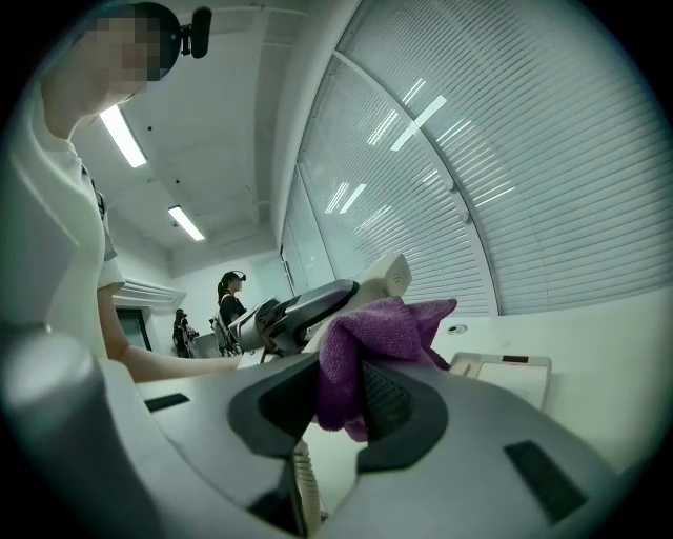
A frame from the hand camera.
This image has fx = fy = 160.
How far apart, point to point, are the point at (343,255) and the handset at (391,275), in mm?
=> Approximately 1027 mm.
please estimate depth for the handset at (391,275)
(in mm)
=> Approximately 180 mm.
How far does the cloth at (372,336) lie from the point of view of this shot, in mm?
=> Approximately 86 mm.
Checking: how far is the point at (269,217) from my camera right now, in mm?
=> Approximately 4616 mm.
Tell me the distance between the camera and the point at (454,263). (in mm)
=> Approximately 481 mm.
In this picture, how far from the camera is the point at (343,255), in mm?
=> Approximately 1200 mm.
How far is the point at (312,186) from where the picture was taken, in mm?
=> Approximately 1366 mm.
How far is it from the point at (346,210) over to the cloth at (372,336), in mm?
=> Approximately 1007 mm.
